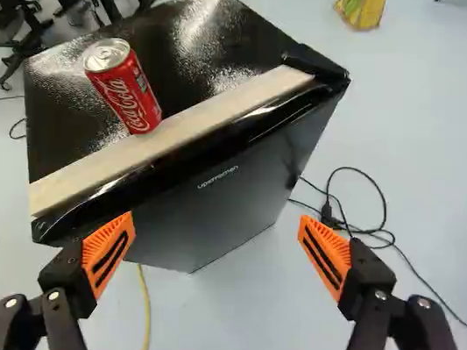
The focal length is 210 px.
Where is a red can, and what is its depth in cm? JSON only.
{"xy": [112, 67], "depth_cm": 21.5}
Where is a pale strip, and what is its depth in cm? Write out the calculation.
Location: (133, 152)
Endpoints: (30, 201), (299, 71)
Size in the image = sqrt((299 - 30)^2 + (201 - 71)^2) = 299 px
Real size: about 42.5 cm
Distance = focal length * real size / size in the image = 210 * 42.5 / 299 = 29.8 cm
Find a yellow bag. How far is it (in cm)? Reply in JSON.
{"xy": [359, 5], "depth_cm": 155.8}
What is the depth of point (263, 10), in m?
1.959
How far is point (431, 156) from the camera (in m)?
1.086
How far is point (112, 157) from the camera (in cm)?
28.8
